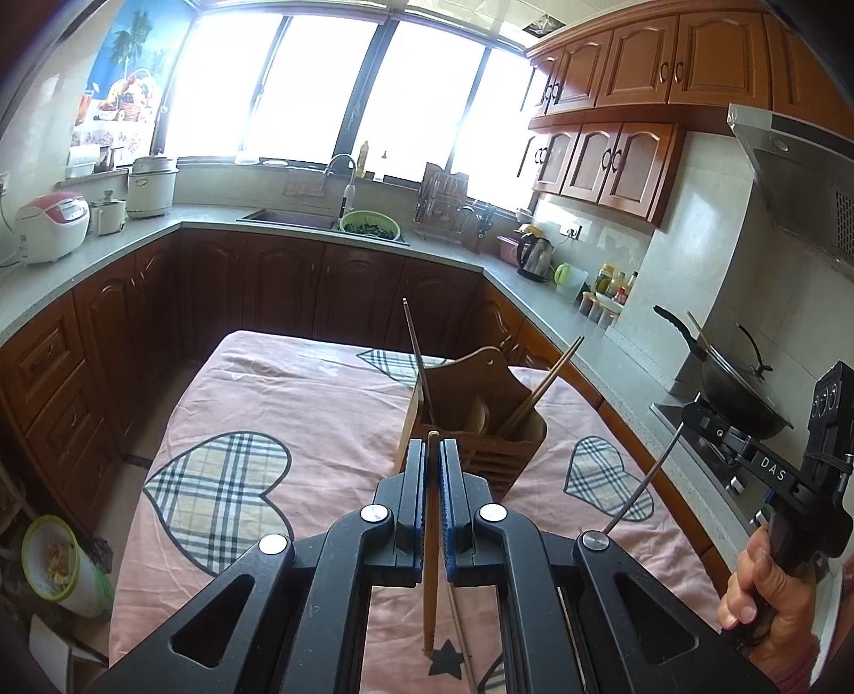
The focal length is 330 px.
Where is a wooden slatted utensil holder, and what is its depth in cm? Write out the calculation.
Pixel: (475, 391)
Edge pixels: (411, 398), (544, 439)
Span in the image = sqrt((544 - 411)**2 + (439 - 398)**2) = 139 px
Real span ~ 15.8 cm
Distance = focal length * real span / span in the image = 330 * 15.8 / 139 = 37.5 cm
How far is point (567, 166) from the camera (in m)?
1.319
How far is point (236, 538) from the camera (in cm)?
26.0
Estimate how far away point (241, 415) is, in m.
0.408
